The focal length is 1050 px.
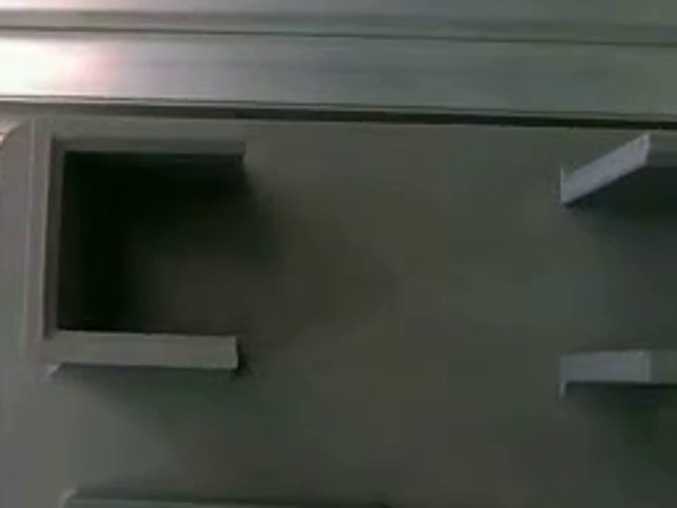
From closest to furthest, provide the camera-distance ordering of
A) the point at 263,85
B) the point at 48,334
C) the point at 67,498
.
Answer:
1. the point at 48,334
2. the point at 67,498
3. the point at 263,85

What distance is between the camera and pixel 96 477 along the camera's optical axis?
0.625 ft

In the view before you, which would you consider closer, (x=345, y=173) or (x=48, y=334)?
(x=48, y=334)

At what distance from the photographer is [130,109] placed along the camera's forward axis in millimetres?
207

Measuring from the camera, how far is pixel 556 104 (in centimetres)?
21.6

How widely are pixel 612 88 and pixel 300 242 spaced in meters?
0.069

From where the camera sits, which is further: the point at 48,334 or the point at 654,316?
the point at 654,316

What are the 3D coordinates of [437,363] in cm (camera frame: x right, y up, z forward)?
(1.8, -2.0, 20.1)

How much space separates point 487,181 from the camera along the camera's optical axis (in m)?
0.207

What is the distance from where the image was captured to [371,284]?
202 mm

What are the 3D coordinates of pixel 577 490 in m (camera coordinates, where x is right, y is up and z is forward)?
(0.043, -0.044, 0.202)

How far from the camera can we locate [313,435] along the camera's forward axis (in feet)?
0.646

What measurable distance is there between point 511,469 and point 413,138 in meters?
0.064

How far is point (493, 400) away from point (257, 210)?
56 mm

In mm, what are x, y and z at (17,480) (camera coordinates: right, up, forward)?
(-60, -42, 189)

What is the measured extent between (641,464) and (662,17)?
0.087 meters

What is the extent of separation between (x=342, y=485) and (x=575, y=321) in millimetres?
53

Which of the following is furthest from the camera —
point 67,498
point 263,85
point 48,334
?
point 263,85

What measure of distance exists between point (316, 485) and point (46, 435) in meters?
0.051

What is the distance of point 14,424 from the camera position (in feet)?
0.623

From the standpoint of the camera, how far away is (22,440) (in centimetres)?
19.0

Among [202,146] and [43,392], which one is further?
[43,392]

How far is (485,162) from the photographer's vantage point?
0.207m
